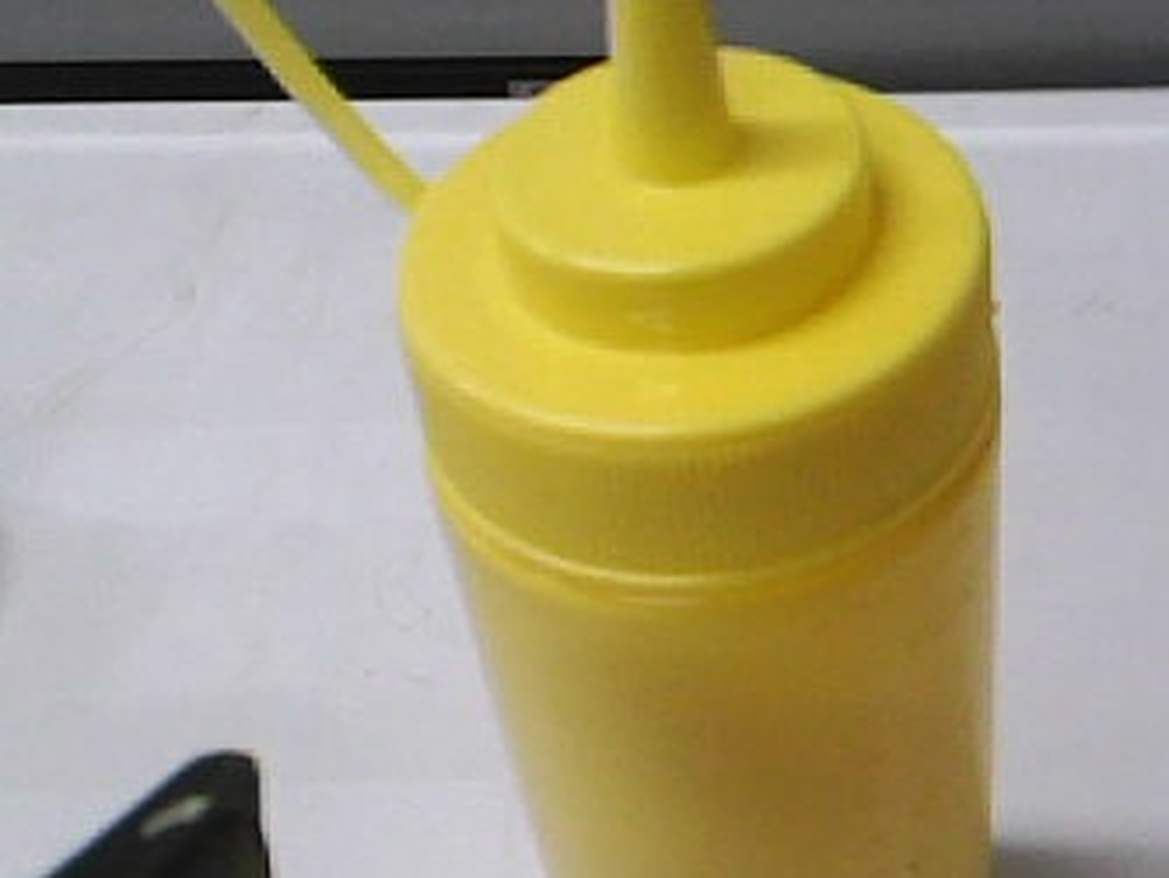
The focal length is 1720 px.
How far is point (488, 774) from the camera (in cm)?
32.5
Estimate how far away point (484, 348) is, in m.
0.163
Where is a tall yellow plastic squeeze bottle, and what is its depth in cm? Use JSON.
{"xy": [708, 613], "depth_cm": 16.8}
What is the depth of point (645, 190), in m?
0.163
